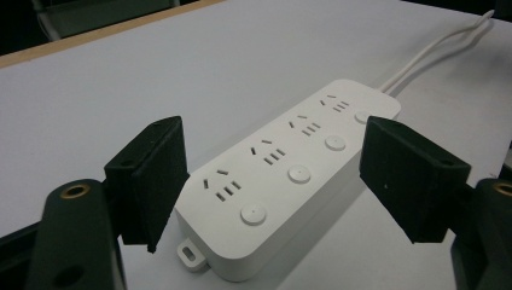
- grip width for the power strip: 7.3 cm
